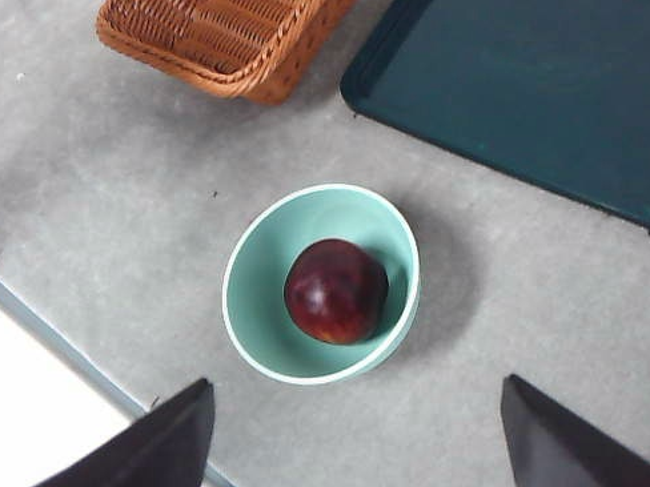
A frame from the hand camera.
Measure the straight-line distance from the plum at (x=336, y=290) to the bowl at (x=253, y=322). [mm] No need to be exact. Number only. 67
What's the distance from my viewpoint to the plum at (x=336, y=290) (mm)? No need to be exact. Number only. 331
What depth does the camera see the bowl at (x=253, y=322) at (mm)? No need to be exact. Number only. 370
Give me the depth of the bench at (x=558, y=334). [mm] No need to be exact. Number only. 329
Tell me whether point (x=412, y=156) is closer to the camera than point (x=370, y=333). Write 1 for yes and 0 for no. 0
